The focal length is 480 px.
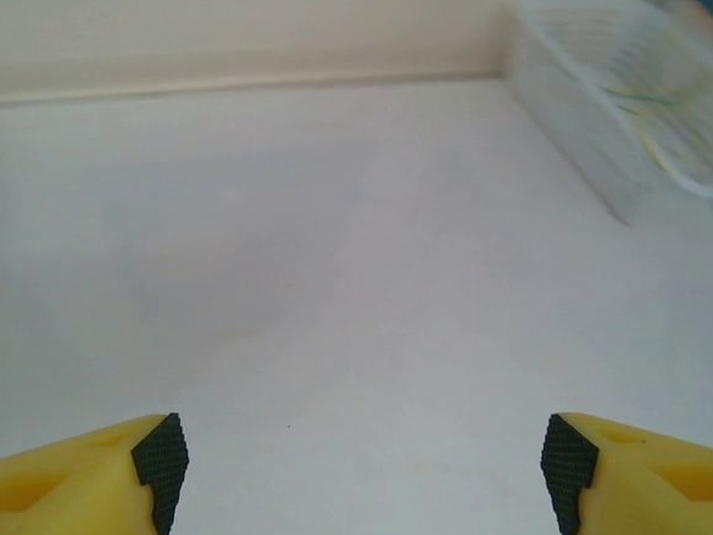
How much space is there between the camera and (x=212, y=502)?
314mm

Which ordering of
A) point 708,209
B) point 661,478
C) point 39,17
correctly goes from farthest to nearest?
1. point 708,209
2. point 39,17
3. point 661,478

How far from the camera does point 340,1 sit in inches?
20.69

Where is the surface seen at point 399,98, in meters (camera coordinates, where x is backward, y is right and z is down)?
(-0.602, 0.054, -0.214)

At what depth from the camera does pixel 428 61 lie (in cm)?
64.5

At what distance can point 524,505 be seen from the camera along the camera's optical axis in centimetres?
35.9

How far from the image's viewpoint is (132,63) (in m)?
0.496

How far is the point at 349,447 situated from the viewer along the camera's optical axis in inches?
13.92

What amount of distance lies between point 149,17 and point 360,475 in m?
0.463

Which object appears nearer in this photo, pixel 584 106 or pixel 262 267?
pixel 262 267

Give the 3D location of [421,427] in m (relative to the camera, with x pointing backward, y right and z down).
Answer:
(-0.374, 0.050, 0.124)

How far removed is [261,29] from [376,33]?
0.143 m

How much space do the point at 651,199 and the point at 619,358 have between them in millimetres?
179

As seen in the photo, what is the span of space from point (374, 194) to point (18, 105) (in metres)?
0.362

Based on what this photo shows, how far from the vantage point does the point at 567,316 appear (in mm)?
468

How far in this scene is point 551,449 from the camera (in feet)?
0.300

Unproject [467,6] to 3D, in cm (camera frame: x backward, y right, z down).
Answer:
(-59.3, 13.9, -32.8)

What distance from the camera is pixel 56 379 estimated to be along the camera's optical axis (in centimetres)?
33.3

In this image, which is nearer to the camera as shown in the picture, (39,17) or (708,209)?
(39,17)

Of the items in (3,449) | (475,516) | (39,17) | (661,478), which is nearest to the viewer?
(661,478)

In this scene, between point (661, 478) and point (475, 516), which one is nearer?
point (661, 478)

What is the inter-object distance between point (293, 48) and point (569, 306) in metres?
0.417
